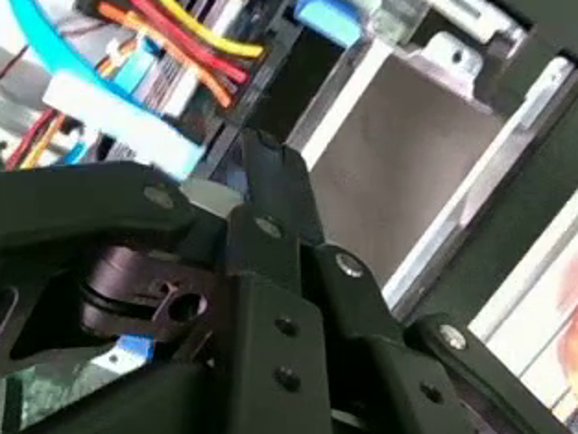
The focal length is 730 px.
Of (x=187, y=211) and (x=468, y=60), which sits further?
(x=468, y=60)

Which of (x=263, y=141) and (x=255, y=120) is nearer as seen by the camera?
(x=263, y=141)

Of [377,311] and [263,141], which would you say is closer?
[377,311]

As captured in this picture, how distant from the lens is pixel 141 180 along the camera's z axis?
0.381 feet

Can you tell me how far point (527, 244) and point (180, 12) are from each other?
0.11 meters

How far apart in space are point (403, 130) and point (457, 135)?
1.55 inches

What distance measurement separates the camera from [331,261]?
0.422 feet

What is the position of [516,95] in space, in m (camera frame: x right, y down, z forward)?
(0.058, -0.032, 0.197)

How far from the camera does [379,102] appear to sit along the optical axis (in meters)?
0.32

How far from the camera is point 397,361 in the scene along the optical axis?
0.10m

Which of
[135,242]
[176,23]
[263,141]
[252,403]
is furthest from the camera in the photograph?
[176,23]

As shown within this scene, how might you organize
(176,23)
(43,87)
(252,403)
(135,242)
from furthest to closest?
(43,87), (176,23), (135,242), (252,403)

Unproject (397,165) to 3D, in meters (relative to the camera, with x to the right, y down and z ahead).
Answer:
(0.040, -0.019, 0.282)

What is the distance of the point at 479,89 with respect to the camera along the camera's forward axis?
0.20 m

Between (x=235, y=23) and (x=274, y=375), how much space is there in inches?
5.04

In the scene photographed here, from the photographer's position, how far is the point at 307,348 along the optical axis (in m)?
0.09

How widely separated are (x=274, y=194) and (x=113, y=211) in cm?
4.4

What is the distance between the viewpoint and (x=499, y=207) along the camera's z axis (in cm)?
20.4

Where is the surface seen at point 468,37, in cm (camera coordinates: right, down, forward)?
(4.6, -4.7, 19.7)

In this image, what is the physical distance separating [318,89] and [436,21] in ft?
0.11

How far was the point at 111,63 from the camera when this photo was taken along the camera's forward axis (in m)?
0.26

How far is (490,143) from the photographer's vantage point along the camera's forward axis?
8.06 inches

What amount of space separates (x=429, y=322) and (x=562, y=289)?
0.36 meters
